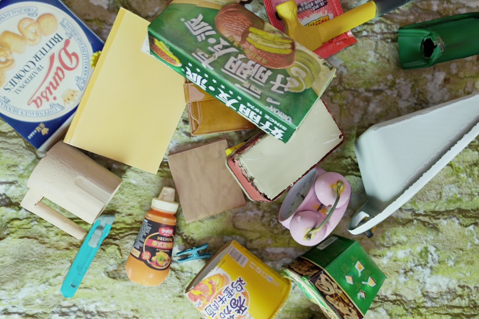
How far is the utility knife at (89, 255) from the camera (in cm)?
64.8
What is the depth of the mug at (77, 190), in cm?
60.9
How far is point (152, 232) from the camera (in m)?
0.60
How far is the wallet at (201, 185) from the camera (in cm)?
65.6
